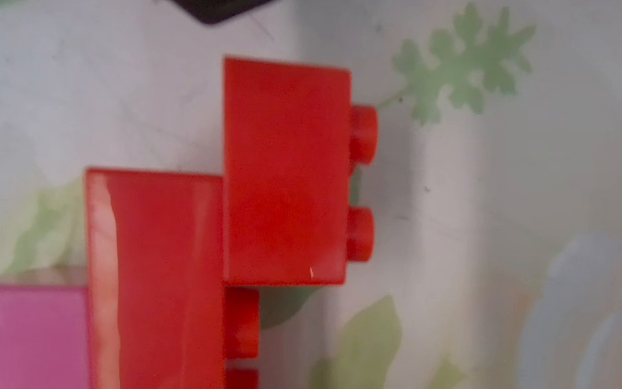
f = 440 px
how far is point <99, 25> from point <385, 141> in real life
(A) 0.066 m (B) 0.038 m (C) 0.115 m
(A) 0.066 m
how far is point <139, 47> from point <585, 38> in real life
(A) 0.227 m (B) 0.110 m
(B) 0.110 m
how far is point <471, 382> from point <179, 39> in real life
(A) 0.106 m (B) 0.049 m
(A) 0.106 m
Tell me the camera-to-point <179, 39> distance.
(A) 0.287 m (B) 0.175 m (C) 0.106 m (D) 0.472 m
(C) 0.106 m
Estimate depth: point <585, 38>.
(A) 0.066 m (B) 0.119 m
(B) 0.119 m
